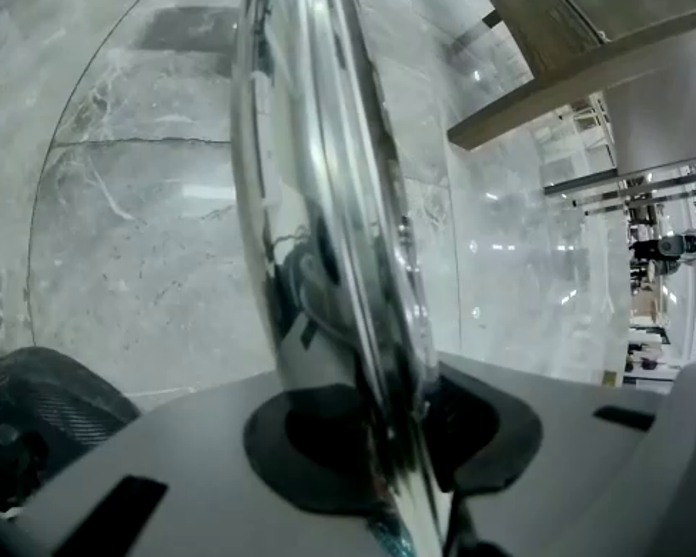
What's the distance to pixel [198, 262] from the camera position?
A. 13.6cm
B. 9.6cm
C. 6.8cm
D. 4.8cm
A

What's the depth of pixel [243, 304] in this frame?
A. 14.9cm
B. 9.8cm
A

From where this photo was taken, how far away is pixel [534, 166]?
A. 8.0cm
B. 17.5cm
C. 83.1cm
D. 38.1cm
D

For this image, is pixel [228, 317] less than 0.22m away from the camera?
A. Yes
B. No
A

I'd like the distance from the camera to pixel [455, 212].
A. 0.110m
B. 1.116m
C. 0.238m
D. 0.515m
C

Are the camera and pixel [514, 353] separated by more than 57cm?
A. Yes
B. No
B

